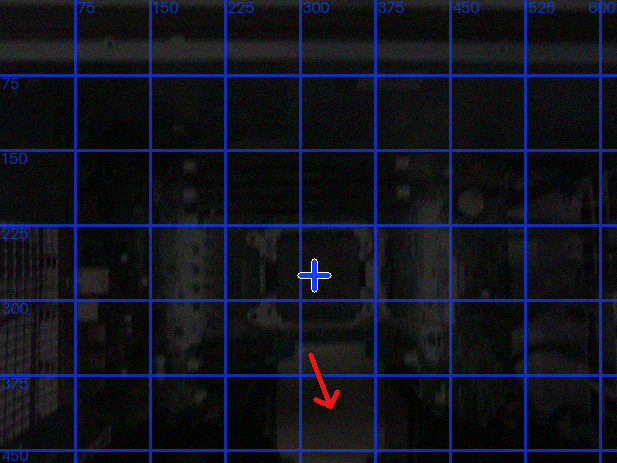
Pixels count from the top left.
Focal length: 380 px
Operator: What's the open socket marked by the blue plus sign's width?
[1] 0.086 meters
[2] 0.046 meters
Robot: [1] 0.086 meters
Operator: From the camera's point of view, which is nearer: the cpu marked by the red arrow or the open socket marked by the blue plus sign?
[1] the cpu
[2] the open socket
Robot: [1] the cpu
